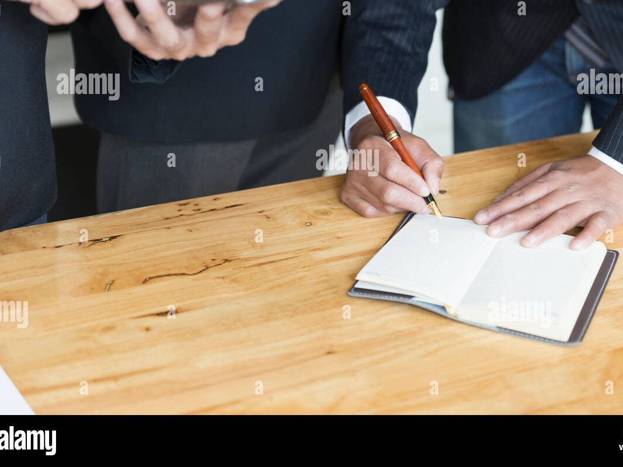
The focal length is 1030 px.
**How long is the leather notebook cover at [443, 312]?**
Somewhere around 0.187 m.

**So how long's the open notebook at [490, 277]?**
Maybe 0.180 m.

